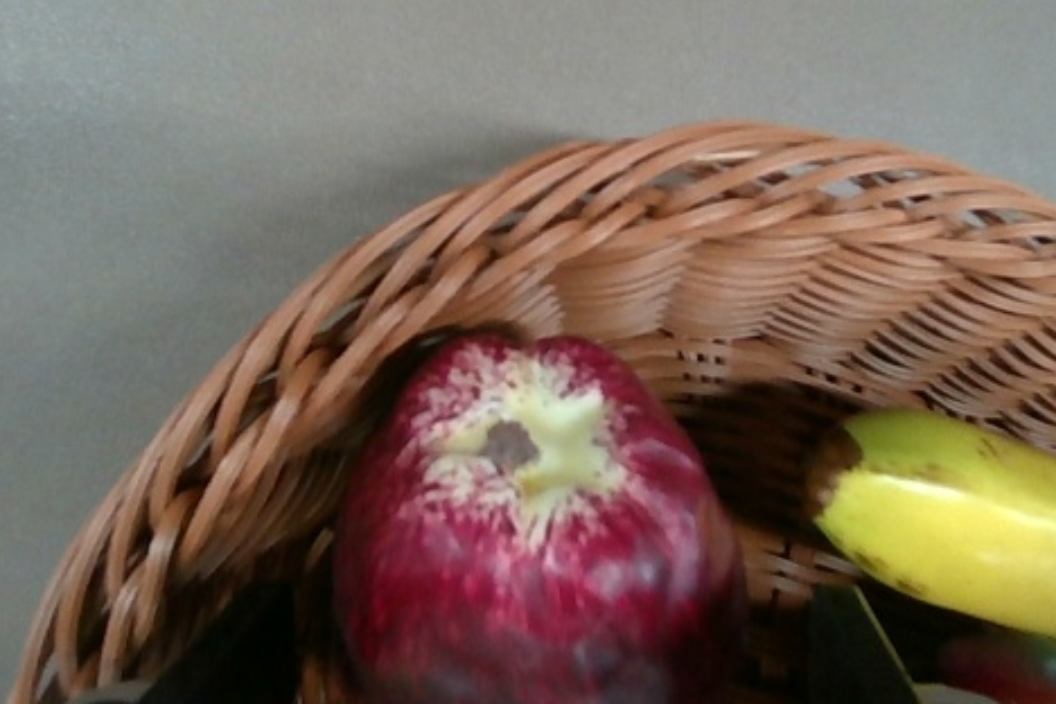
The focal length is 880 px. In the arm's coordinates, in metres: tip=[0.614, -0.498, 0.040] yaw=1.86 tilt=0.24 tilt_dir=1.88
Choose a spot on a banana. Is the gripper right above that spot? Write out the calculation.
Banana: at (964, 517)
Going straight down, the gripper lands at: (552, 633)
Offset right in the picture: about 0.069 m
Offset up in the picture: about 0.024 m
Picture right, in the arm's axes = (cos(yaw), sin(yaw)) = (cos(1.86), sin(1.86)) = (-0.285, 0.958)
Picture up, in the arm's axes = (-sin(yaw), cos(yaw)) = (-0.958, -0.285)
Move = offset right * picture right + offset up * picture up = 0.069 * (-0.285, 0.958) + 0.024 * (-0.958, -0.285) = (-0.043, 0.059) m
Target = tip + move = (0.614, -0.498) + (-0.043, 0.059) = (0.571, -0.439) m
Distance to move = sqrt((-0.043)^2 + 0.059^2) = 0.073 m
Lined up (within 0.02 m)? 0.073 >= 0.02, so no
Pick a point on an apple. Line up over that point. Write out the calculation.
Apple: at (542, 581)
Going straight down, the gripper lands at: (552, 633)
Offset right in the picture: about -0.009 m
Offset up in the picture: about 0.030 m
Picture right, in the arm's axes = (cos(yaw), sin(yaw)) = (cos(1.86), sin(1.86)) = (-0.285, 0.958)
Picture up, in the arm's axes = (-sin(yaw), cos(yaw)) = (-0.958, -0.285)
Move = offset right * picture right + offset up * picture up = -0.009 * (-0.285, 0.958) + 0.030 * (-0.958, -0.285) = (-0.026, -0.017) m
Target = tip + move = (0.614, -0.498) + (-0.026, -0.017) = (0.588, -0.515) m
Distance to move = sqrt((-0.026)^2 + (-0.017)^2) = 0.031 m
Lined up already (within 0.02 m)? 0.031 >= 0.02, so no
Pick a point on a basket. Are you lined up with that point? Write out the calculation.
Basket: at (784, 276)
Going straight down, the gripper lands at: (552, 633)
Offset right in the picture: about 0.042 m
Offset up in the picture: about 0.066 m
Picture right, in the arm's axes = (cos(yaw), sin(yaw)) = (cos(1.86), sin(1.86)) = (-0.285, 0.958)
Picture up, in the arm's axes = (-sin(yaw), cos(yaw)) = (-0.958, -0.285)
Move = offset right * picture right + offset up * picture up = 0.042 * (-0.285, 0.958) + 0.066 * (-0.958, -0.285) = (-0.075, 0.021) m
Target = tip + move = (0.614, -0.498) + (-0.075, 0.021) = (0.539, -0.477) m
Distance to move = sqrt((-0.075)^2 + 0.021^2) = 0.078 m
Lined up (within 0.02 m)? 0.078 >= 0.02, so no
